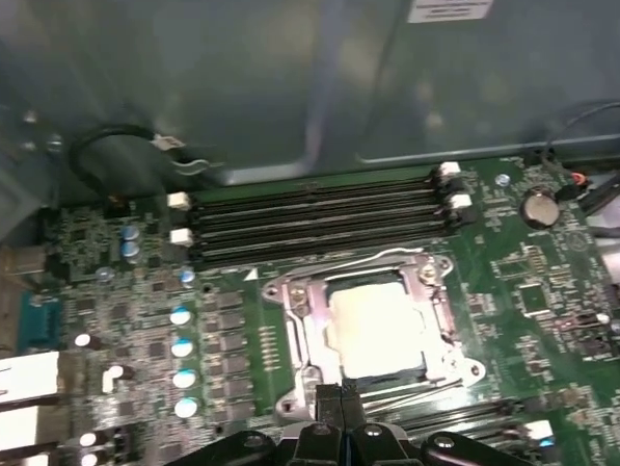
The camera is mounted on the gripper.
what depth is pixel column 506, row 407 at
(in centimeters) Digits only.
19.5

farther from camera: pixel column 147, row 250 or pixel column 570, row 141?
pixel column 570, row 141

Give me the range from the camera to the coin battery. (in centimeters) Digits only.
23.7

